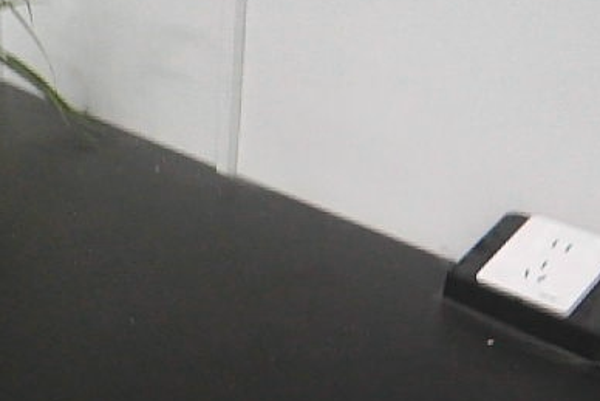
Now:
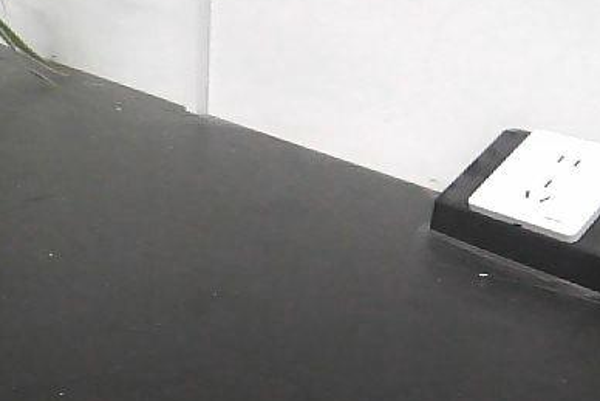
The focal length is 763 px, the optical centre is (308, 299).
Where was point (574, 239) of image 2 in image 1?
[566, 314]
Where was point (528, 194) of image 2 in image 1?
[527, 272]
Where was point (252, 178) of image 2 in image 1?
[286, 244]
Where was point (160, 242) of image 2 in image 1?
[218, 308]
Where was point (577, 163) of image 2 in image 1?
[569, 247]
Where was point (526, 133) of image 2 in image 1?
[525, 219]
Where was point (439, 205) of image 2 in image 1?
[451, 278]
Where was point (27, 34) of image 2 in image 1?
[66, 92]
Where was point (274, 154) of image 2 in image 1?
[301, 218]
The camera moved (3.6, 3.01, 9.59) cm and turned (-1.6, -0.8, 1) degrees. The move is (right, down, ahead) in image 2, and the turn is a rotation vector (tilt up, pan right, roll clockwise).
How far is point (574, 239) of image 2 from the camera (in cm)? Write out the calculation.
Match in image 1: (566, 314)
Lens distortion: small
Corrected for the turn = (566, 314) rotated by (1.6, 0.8, -1) degrees = (578, 288)
Disparity in y = 288 - 239 = 49 px
Pixels from centre = 288 - 299 = -11 px
Depth = (focal length * move down - pixels from centre * move ahead) / disparity = (763 * 3.01 - (-11) * 9.59) / 49 = (2296.63 - (-105.49)) / 49 = 2402.12 / 49 = 49.0 cm
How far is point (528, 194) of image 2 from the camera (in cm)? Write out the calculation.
Match in image 1: (527, 272)
Lens distortion: small
Corrected for the turn = (527, 272) rotated by (1.6, 0.8, -1) degrees = (538, 247)
Disparity in y = 247 - 194 = 53 px
Pixels from centre = 247 - 299 = -52 px
Depth = (focal length * move down - pixels from centre * move ahead) / disparity = (763 * 3.01 - (-52) * 9.59) / 53 = (2296.63 - (-498.68)) / 53 = 2795.31 / 53 = 52.7 cm
